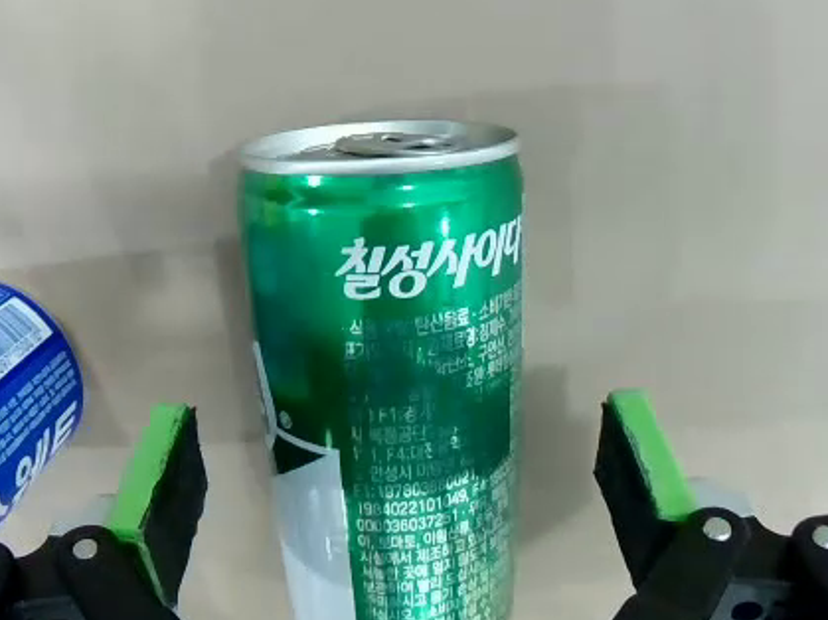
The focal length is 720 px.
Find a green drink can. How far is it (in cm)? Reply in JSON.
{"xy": [378, 226], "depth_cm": 10.8}
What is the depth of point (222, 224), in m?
0.16
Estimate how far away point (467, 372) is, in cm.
11.6
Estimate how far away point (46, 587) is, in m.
0.09
